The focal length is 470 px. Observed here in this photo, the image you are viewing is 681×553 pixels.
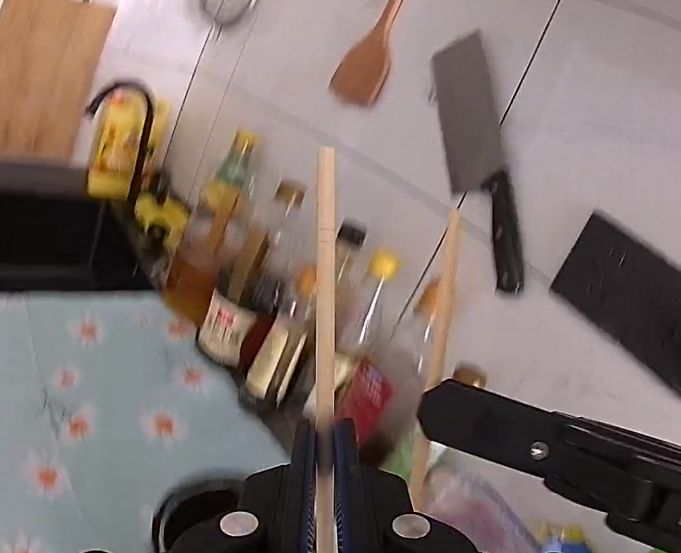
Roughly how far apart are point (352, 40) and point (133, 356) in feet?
1.750

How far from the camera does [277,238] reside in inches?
22.56

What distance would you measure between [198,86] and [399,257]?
2.305 feet

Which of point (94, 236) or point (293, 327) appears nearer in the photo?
point (293, 327)

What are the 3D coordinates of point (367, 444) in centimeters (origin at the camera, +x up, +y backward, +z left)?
(-19.2, -51.6, -3.1)

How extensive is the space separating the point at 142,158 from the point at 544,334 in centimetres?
82.2

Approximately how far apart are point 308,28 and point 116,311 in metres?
0.539

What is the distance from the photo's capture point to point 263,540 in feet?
0.243

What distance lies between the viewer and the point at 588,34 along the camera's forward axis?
0.388 meters

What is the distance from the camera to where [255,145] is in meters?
0.792

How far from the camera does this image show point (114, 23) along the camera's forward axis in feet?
2.698

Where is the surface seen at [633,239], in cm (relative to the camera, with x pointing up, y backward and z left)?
(3.8, -36.1, -26.0)

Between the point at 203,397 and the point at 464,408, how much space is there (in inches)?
18.77

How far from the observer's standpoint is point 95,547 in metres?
0.314

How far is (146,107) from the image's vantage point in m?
0.840

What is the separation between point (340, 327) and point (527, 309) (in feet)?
0.692

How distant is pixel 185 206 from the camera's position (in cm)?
96.0

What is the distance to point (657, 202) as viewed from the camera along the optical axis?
34.8 centimetres

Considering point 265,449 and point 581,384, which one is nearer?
point 581,384

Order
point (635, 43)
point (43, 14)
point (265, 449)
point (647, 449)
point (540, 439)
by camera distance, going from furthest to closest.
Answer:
point (43, 14), point (265, 449), point (635, 43), point (540, 439), point (647, 449)

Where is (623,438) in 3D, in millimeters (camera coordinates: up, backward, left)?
(-42, -106, -78)

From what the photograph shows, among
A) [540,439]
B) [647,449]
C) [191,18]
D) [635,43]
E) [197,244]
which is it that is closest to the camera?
[647,449]
